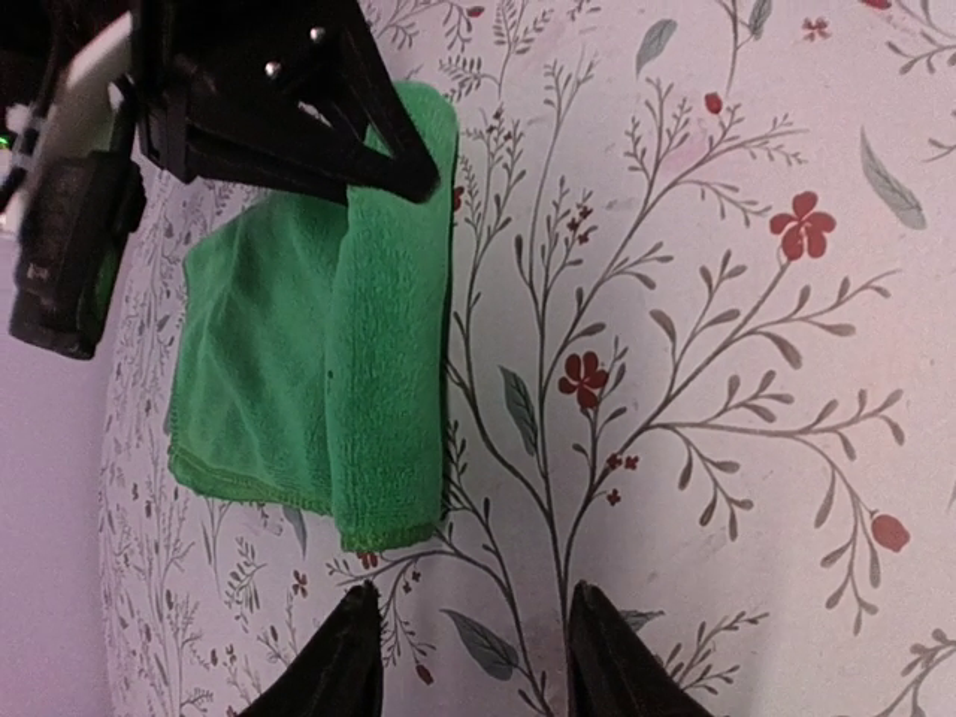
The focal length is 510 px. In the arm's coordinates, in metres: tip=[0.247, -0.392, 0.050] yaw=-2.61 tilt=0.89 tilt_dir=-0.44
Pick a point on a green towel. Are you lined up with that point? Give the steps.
Green towel: at (306, 399)
Where the gripper would land if lowered straight down: (572, 571)
Offset right in the image: about -0.102 m
Offset up in the image: about 0.056 m
Image right, in the arm's axes = (cos(yaw), sin(yaw)) = (cos(-2.61), sin(-2.61)) = (-0.862, -0.507)
Image up, in the arm's axes = (-sin(yaw), cos(yaw)) = (0.507, -0.862)
Move = offset right * image right + offset up * image up = -0.102 * (-0.862, -0.507) + 0.056 * (0.507, -0.862) = (0.116, 0.003) m
New position = tip + move = (0.247, -0.392) + (0.116, 0.003) = (0.363, -0.389) m
Distance to move = sqrt(0.116^2 + 0.003^2) = 0.116 m
Lined up (within 0.02 m)? 0.116 >= 0.02, so no
